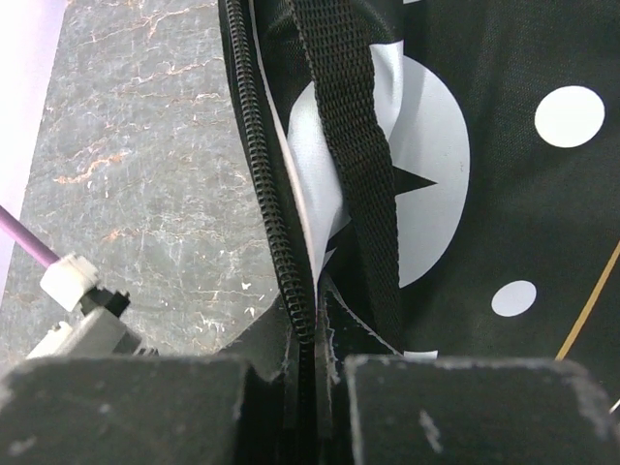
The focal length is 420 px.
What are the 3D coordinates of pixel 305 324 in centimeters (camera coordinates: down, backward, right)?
(2.1, -9.6, -0.1)

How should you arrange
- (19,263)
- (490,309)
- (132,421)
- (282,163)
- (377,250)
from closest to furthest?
(132,421) → (282,163) → (377,250) → (490,309) → (19,263)

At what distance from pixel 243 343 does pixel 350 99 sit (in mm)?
83

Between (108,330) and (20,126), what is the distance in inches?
27.36

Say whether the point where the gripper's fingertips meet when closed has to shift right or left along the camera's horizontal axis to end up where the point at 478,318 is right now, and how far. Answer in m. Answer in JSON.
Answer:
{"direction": "right", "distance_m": 0.096}

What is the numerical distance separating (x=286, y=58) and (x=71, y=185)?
22.70 inches

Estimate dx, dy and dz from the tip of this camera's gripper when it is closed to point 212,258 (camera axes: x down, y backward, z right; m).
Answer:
(0.009, -0.280, -0.099)

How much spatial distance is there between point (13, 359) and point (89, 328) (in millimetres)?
632

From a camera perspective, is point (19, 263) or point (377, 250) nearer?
point (377, 250)

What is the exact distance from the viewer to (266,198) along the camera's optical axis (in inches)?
4.19

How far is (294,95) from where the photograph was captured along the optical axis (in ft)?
0.41

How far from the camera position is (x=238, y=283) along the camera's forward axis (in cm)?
40.7

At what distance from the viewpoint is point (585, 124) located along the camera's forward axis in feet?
0.68

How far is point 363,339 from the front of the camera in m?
0.09

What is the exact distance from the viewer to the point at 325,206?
12.8cm

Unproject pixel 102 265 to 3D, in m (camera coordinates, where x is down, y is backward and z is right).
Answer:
(0.043, -0.539, -0.267)

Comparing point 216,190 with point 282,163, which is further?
point 216,190

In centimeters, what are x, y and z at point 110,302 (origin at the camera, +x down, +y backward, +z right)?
(3.1, -18.5, -8.8)

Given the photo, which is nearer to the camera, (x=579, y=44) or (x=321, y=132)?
(x=321, y=132)

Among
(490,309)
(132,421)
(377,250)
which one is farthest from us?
(490,309)

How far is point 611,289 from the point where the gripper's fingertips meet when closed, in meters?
0.17

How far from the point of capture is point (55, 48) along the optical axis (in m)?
0.66

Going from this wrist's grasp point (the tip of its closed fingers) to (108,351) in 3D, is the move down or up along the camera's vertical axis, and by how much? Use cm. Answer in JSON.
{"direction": "down", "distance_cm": 3.1}

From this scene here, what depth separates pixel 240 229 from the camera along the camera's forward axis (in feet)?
1.35

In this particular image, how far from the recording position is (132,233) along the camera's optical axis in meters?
0.51

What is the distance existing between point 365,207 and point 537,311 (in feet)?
0.49

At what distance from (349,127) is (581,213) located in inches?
6.10
